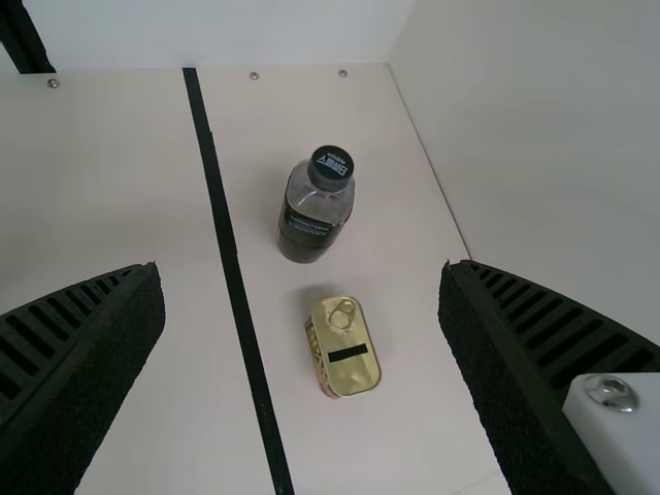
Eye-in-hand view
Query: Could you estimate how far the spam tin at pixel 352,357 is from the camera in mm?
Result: approx. 410 mm
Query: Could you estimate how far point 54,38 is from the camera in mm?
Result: approx. 477 mm
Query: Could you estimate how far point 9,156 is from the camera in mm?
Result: approx. 456 mm
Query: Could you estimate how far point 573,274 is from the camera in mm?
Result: approx. 412 mm
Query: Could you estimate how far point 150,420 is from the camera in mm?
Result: approx. 384 mm
